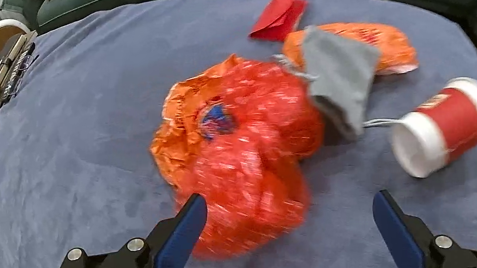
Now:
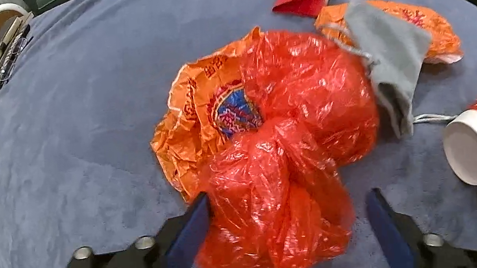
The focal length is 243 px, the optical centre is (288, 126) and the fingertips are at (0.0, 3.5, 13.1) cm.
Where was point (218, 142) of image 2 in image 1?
[201, 145]
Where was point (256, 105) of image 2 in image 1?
[232, 116]
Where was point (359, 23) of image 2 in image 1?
[313, 47]
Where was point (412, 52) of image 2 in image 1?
[362, 67]
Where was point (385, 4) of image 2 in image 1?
[344, 26]
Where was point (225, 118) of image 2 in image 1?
[207, 127]
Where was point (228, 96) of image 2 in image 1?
[210, 110]
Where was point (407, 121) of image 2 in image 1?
[350, 125]
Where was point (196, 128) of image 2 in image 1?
[184, 134]
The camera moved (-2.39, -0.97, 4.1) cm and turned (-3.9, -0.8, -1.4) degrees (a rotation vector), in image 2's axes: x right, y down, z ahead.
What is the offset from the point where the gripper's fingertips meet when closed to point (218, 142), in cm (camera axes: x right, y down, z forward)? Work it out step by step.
Match in image 1: (201, 145)
Lens distortion: small
Without the rotation = (201, 145) rotated by (3.9, 0.8, 1.4) degrees = (205, 126)
Shift in y = 126 - 142 = -16 px
Pixels from centre = 126 - 126 = 0 px
Depth = (focal length × move down - pixels from centre × move ahead) / shift = (243 × (-0.97) - 0 × 4.1) / (-16) = (-235.71 - 0) / (-16) = -235.71 / (-16) = 14.7 cm
Right of the camera = (x - centre x) × depth / focal length = (218 - 288) × 14.7 / 243 = -4.2 cm
Down from the camera = (y - centre y) × depth / focal length = (142 - 126) × 14.7 / 243 = 1.0 cm
Offset = (right, down, depth) - fingertips = (-4.2, 1.0, 14.7) - (0.0, 3.5, 13.1) = (-4.2, -2.5, 1.6) cm
Between the fingers? no
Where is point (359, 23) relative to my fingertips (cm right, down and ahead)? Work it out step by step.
Match in image 1: (313, 47)
Lens distortion: too large to triangulate
Estimated depth ≈ 16.1 cm
Right of the camera ≈ 5.2 cm
Down from the camera ≈ -7.5 cm
Offset = (right, down, depth) - fingertips = (5.2, -7.5, 16.1) - (0.0, 3.5, 13.1) = (5.2, -11.0, 3.0) cm
Between the fingers? no
